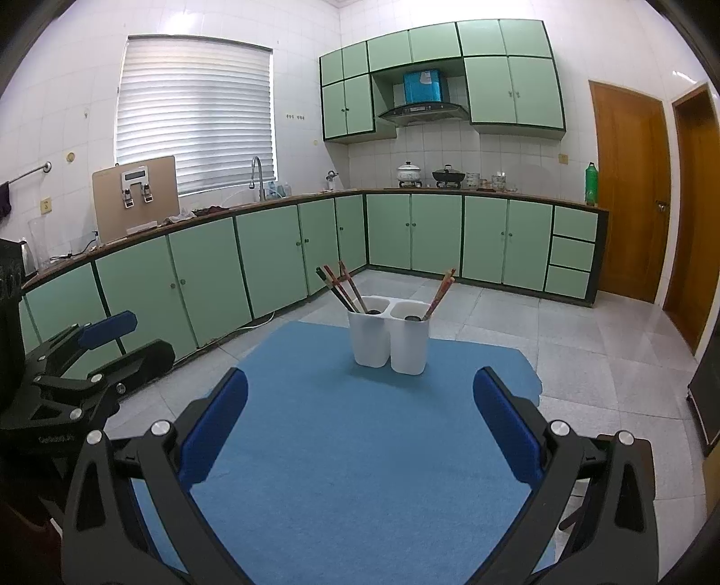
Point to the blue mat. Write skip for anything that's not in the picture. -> (x=360, y=450)
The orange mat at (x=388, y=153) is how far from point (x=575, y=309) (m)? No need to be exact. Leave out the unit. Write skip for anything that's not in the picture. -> skip
